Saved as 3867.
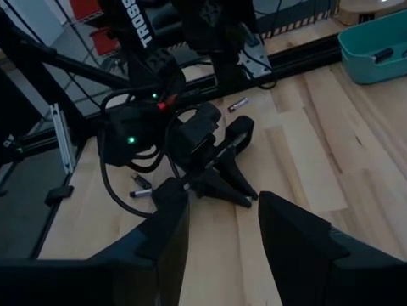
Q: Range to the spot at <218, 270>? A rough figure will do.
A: Depth: 327 mm.
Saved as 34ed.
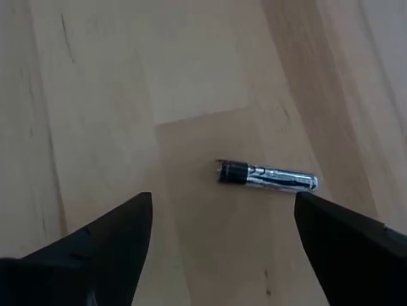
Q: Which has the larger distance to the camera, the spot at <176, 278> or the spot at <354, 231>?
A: I'd go with the spot at <176, 278>.
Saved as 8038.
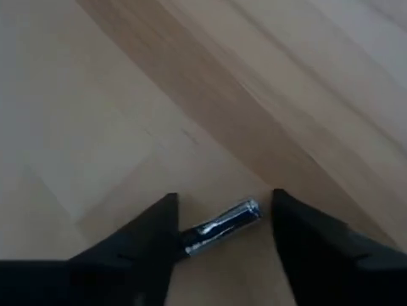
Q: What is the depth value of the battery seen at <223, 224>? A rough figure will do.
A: About 99 mm from the camera.
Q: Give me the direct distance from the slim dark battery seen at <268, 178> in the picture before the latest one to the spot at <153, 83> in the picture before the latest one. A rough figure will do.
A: Just about 68 mm.
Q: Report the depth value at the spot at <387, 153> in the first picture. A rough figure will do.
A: Close to 362 mm.
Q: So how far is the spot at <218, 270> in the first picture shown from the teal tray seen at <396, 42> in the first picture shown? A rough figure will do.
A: Best guess: 489 mm.
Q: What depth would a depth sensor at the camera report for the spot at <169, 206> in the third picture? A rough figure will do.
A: About 90 mm from the camera.
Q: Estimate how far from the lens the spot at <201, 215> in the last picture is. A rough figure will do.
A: The depth is 104 mm.
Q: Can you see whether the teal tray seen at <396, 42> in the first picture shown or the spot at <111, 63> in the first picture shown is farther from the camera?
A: Probably the spot at <111, 63> in the first picture shown.
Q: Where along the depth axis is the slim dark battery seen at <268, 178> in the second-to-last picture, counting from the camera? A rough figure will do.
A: 123 mm from the camera.
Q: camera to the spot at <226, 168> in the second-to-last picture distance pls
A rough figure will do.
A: Estimated at 122 mm.
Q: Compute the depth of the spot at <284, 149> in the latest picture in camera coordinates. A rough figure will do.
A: It's roughly 103 mm from the lens.
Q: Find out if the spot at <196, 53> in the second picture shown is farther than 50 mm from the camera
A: yes
